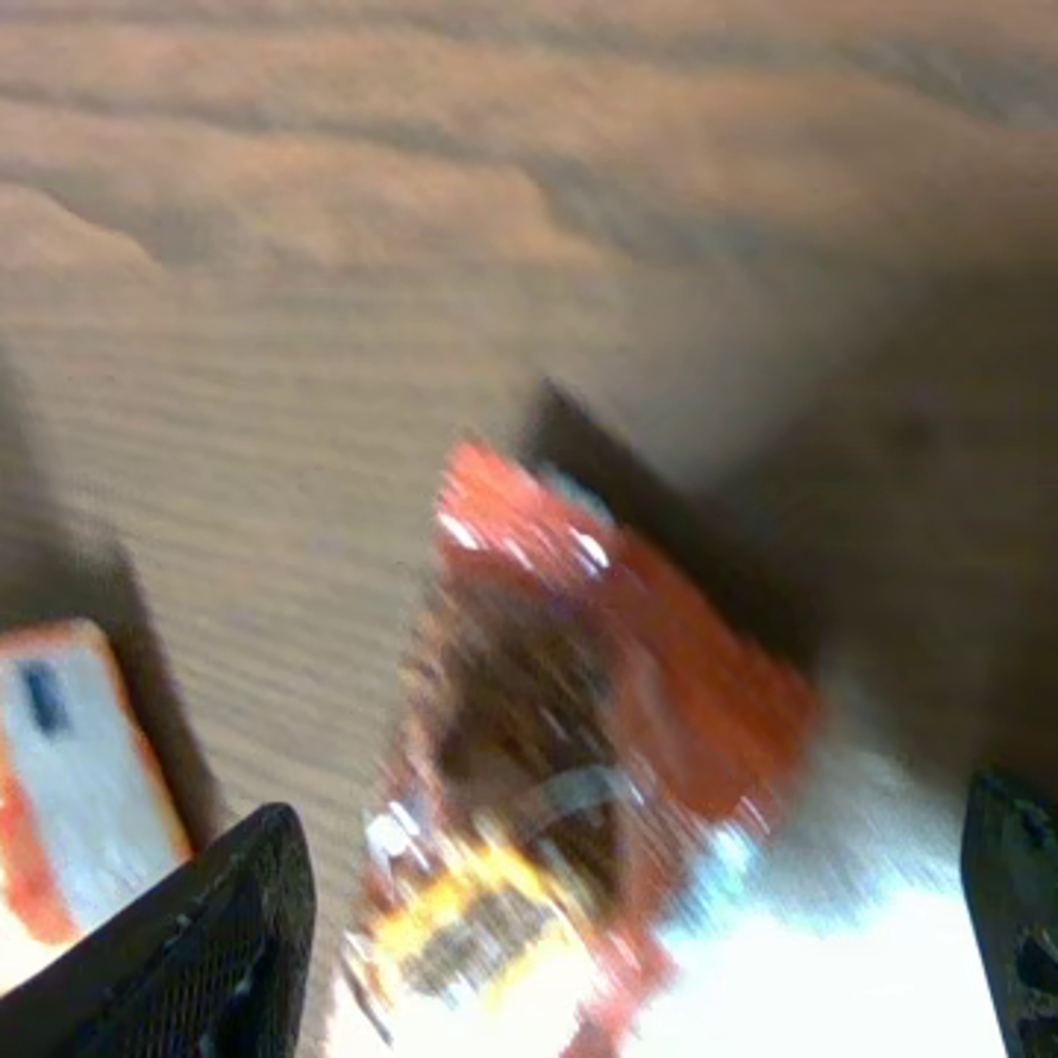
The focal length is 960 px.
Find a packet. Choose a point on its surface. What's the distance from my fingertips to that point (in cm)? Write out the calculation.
Where the fingertips would meet: pixel (621, 875), depth ≈ 9.5 cm
Packet: pixel (589, 768), depth ≈ 10.3 cm
Ahead = object depth − fingertip depth = 10.3 − 9.5 = 0.8 cm
Right of the fingertips ≈ -0.3 cm
Down from the fingertips ≈ -0.9 cm
Distance = √(ahead² + right² + down²) = √(0.8² + (-0.3)² + (-0.9)²) = 1.2 cm
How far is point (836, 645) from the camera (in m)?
0.103
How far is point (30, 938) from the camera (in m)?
0.140
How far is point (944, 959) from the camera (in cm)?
10.0
